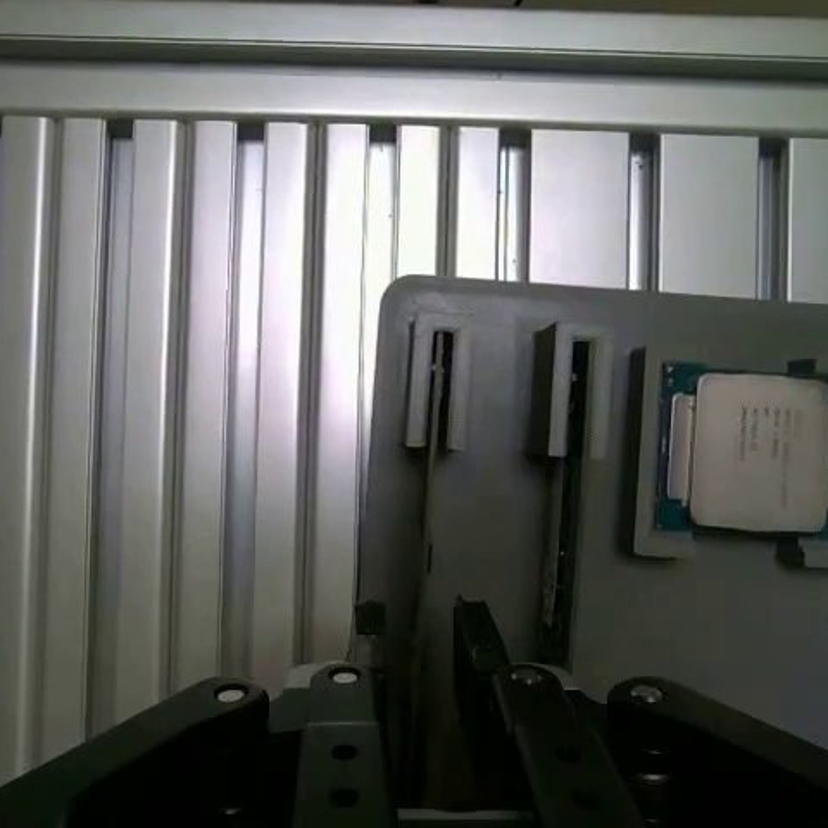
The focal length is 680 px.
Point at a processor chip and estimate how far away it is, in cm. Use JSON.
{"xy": [763, 444], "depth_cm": 18.1}
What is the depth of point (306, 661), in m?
0.201
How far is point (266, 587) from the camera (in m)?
0.202
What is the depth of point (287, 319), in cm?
20.4
